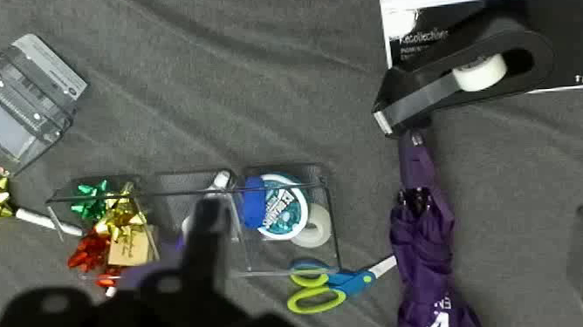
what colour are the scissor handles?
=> blue and lime green
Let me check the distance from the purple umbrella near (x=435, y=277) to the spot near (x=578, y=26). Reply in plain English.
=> It's about 32.8 cm.
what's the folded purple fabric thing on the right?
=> a folded umbrella
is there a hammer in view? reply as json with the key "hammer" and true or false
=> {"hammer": false}
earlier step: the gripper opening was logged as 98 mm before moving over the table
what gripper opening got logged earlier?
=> the gripper opening was logged as 98 mm.
